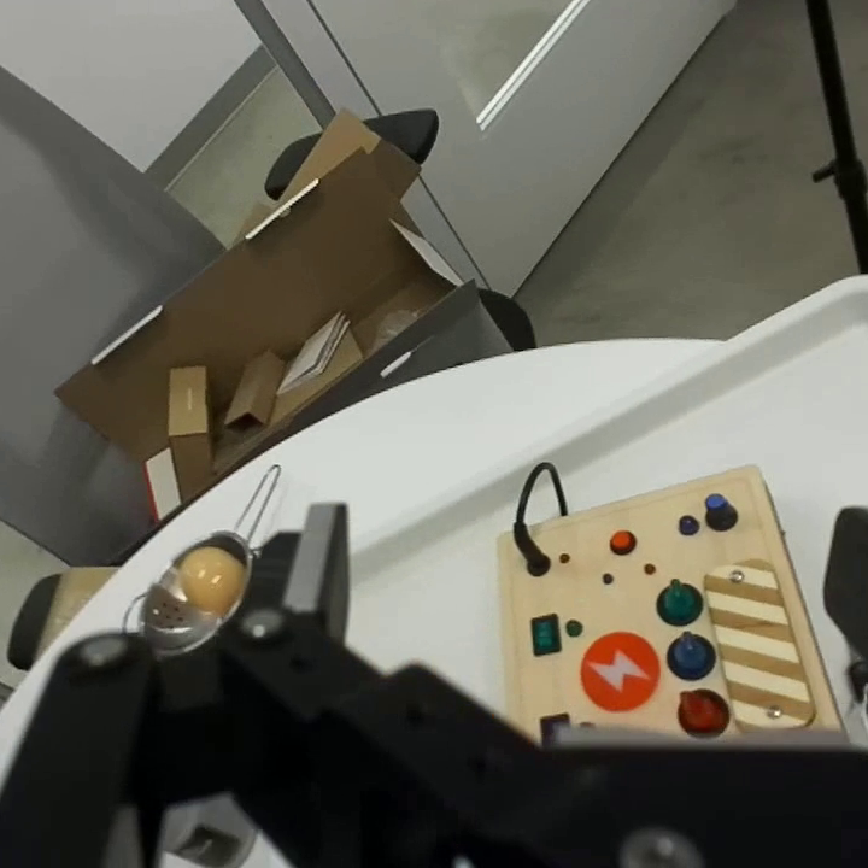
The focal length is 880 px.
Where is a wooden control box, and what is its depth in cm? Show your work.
Position in the image: (640, 603)
Opposite edges: (501, 674), (801, 595)
Apparent span = √((801 - 501)² + (674 - 595)²) = 310 px
Actual span ≈ 15.7 cm
Distance from the camera = focal length × actual span / apparent span = 880 × 15.7 / 310 = 44.6 cm
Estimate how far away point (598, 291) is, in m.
1.77
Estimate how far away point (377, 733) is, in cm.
8.8
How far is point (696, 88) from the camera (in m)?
1.99
